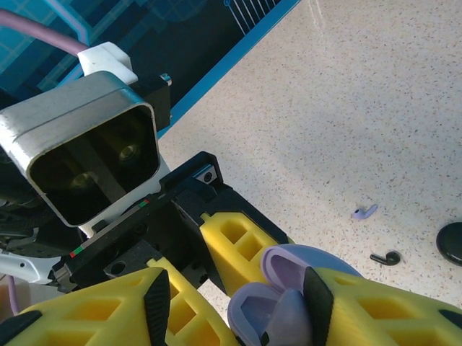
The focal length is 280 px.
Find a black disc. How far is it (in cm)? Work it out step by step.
Position in the image: (450, 236)
Edge pixels: (449, 224), (449, 260)
Size in the image = 260 − 224 = 36 px
Real size ≈ 4.0 cm
Distance from the camera = focal length × real size ÷ size in the image = 280 × 4.0 ÷ 36 = 31.1 cm
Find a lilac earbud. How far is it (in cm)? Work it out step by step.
Position in the image: (359, 214)
Edge pixels: (352, 216), (375, 210)
Size in the image = √((375 − 352)² + (216 − 210)²) = 24 px
Real size ≈ 3.1 cm
Distance from the camera = focal length × real size ÷ size in the image = 280 × 3.1 ÷ 24 = 36.2 cm
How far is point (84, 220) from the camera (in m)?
0.105
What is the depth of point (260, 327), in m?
0.095
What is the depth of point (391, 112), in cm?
43.3
